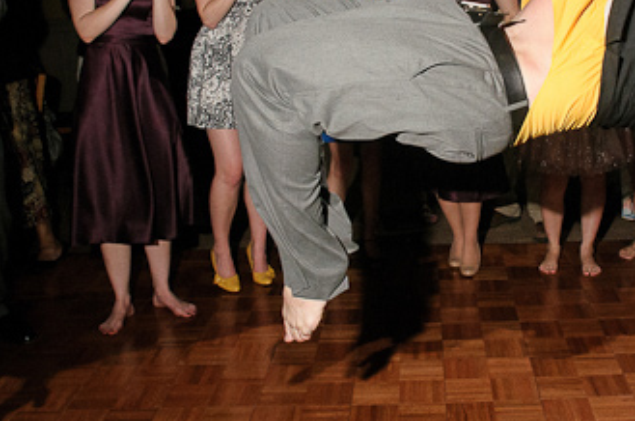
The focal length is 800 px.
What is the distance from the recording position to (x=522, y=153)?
3.74 metres

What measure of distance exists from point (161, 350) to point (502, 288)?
1366mm

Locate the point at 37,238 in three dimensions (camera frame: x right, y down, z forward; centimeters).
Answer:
(-131, 11, 417)

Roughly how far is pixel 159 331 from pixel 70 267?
0.92 m

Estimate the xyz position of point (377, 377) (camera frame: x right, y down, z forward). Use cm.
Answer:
(21, 56, 282)

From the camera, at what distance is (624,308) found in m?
3.13

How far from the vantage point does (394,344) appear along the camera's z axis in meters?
3.02

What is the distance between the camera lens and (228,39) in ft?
10.8

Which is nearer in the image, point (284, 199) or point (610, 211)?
point (284, 199)

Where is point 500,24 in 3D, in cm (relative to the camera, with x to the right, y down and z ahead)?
(42, -43, 179)

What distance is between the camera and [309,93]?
1.63 m

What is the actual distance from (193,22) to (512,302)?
3197 millimetres

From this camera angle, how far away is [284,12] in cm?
174

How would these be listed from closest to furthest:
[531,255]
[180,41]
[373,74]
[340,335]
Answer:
1. [373,74]
2. [340,335]
3. [531,255]
4. [180,41]

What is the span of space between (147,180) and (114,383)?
737 mm

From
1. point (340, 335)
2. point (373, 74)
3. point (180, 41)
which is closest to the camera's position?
point (373, 74)

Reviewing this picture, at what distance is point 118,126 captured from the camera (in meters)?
3.14

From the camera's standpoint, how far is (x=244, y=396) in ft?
9.18

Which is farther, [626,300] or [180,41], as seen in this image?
[180,41]

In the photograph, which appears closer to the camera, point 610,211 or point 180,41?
point 610,211

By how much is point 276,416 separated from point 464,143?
1327 millimetres

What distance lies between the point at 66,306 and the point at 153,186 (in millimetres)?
738

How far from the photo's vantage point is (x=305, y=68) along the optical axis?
1.62 meters
